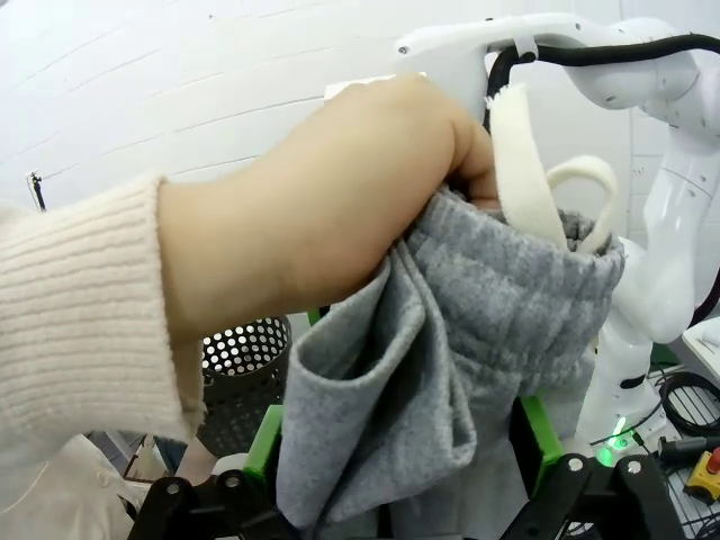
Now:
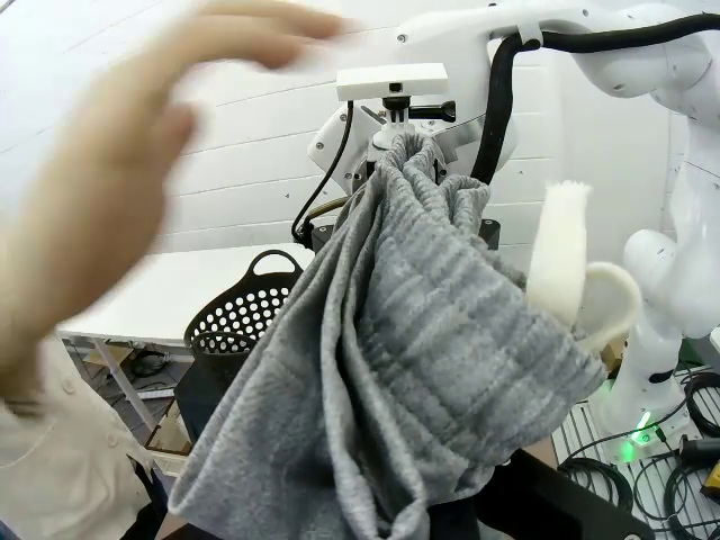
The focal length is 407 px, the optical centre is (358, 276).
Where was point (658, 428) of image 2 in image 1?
[635, 432]
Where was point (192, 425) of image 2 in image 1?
[169, 456]
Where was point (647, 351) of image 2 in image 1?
[618, 357]
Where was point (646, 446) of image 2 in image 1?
[624, 450]
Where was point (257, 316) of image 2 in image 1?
[221, 345]
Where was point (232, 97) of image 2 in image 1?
[192, 121]
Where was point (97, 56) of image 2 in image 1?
[59, 83]
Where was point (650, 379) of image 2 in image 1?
[622, 386]
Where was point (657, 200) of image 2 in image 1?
[622, 204]
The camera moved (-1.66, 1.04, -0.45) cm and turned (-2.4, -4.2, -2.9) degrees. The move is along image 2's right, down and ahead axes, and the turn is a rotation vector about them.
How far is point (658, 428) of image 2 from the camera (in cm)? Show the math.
In image 1: (635, 432)
Lens distortion: too large to triangulate
Estimated depth: about 61.6 cm
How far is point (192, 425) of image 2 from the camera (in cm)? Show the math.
In image 1: (169, 456)
Lens distortion: too large to triangulate
Estimated depth: about 128.9 cm
